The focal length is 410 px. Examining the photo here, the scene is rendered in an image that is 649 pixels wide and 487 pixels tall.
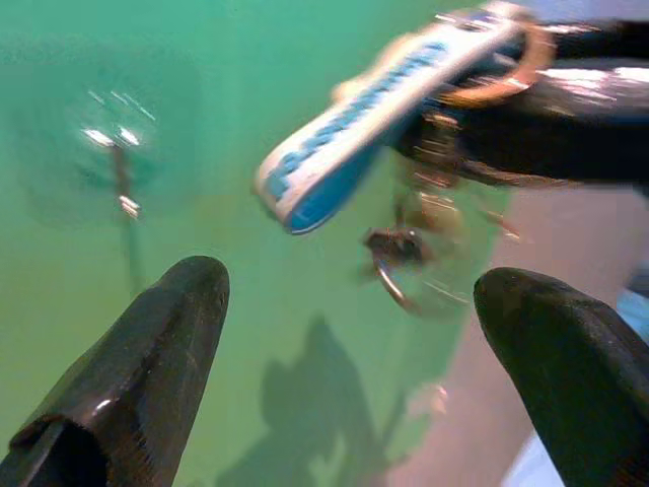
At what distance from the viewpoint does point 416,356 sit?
0.34m

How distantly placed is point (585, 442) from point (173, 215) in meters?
0.14

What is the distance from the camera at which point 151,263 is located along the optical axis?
0.535 ft

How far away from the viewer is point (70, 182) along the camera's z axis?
0.13 metres

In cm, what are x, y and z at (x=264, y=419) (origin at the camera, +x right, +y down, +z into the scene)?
(-3.9, 11.0, 26.1)

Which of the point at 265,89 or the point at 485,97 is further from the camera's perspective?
the point at 265,89

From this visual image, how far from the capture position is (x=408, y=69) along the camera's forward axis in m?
0.09

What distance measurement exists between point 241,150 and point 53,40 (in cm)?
6.8

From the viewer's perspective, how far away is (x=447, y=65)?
9.0 cm

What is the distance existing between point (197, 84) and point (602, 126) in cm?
12.1

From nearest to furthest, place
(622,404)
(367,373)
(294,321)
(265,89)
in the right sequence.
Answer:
(622,404) < (265,89) < (294,321) < (367,373)

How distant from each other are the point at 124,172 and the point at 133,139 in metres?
0.01

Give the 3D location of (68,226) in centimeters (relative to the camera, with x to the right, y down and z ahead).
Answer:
(-8.8, -0.6, 14.0)

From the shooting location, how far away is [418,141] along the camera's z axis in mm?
101

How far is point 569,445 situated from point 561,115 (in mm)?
66

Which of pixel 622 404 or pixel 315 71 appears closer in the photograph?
pixel 622 404

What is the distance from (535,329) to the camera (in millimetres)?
80

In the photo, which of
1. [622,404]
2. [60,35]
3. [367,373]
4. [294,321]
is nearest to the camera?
[622,404]

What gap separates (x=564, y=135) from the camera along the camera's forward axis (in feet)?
0.29

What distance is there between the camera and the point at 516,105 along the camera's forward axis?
0.09 metres

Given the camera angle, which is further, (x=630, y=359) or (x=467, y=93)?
(x=467, y=93)

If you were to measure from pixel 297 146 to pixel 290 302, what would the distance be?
0.464 feet

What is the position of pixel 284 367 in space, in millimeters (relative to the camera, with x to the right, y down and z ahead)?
(-25, 73, 248)
